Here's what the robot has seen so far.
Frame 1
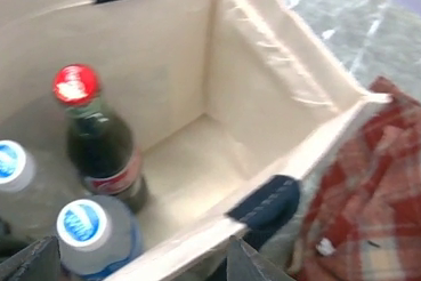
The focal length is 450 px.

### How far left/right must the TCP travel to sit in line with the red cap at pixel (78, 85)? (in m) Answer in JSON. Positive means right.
{"right_m": -0.042}

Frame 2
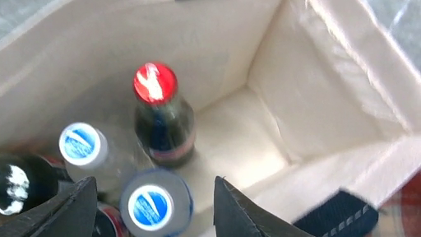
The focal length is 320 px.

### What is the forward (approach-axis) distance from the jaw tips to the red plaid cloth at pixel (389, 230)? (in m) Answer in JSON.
{"answer_m": 0.082}

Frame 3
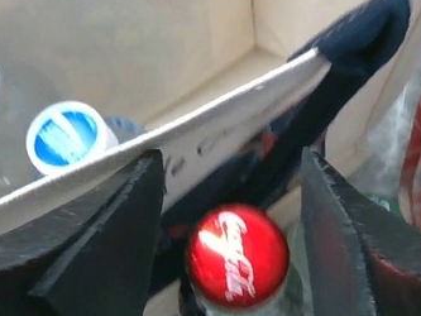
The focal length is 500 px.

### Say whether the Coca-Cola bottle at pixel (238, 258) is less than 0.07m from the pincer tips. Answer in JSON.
{"answer": true}

